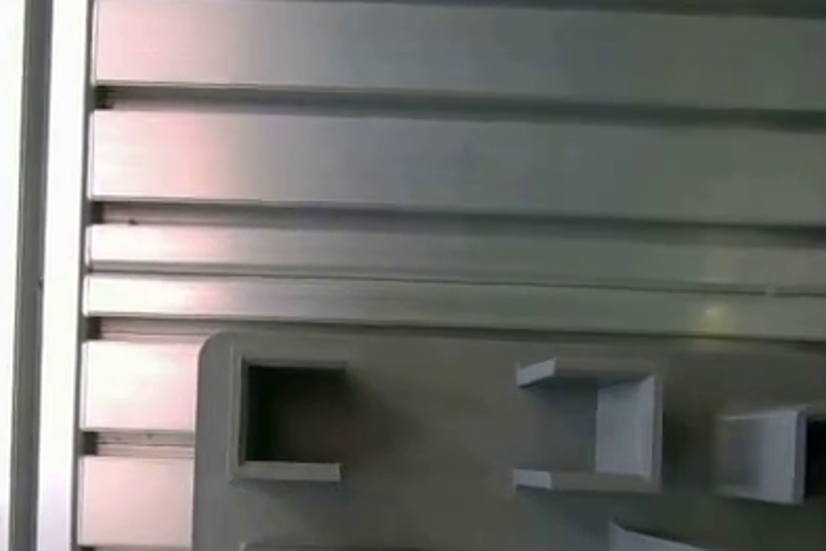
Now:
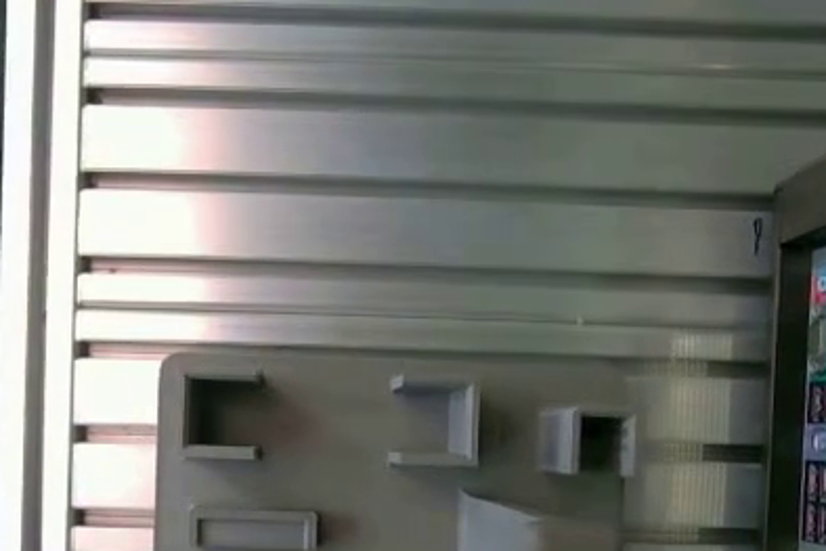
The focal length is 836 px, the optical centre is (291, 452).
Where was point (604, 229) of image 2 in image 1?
[803, 167]
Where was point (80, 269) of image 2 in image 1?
[89, 222]
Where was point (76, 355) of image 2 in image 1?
[83, 336]
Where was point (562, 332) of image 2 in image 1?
[747, 306]
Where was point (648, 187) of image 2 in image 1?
out of view
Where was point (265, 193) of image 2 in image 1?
[342, 117]
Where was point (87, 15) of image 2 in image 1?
out of view
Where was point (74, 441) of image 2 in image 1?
[80, 452]
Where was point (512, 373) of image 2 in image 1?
[682, 363]
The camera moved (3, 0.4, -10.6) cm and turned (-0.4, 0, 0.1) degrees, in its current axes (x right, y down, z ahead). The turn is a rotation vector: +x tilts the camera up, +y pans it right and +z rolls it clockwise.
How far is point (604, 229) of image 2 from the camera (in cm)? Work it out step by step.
Match in image 1: (803, 167)
Lens distortion: small
Corrected for the turn = (803, 167) rotated by (0.4, 0, -0.1) degrees = (804, 160)
Shift in x = 804 − 604 = 200 px
Pixels from centre = 804 − 291 = 513 px
Depth = (focal length × move right − pixels from centre × move ahead) / shift = (836 × 3 − 513 × (-10.6)) / 200 = (2508 − (-5437.8)) / 200 = 7945.8 / 200 = 39.7 cm
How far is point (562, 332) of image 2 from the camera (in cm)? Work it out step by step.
Match in image 1: (747, 306)
Lens distortion: small
Corrected for the turn = (747, 306) rotated by (0.4, 0, -0.1) degrees = (747, 299)
Shift in x = 747 − 562 = 185 px
Pixels from centre = 747 − 291 = 456 px
Depth = (focal length × move right − pixels from centre × move ahead) / shift = (836 × 3 − 456 × (-10.6)) / 185 = (2508 − (-4833.6)) / 185 = 7341.6 / 185 = 39.7 cm
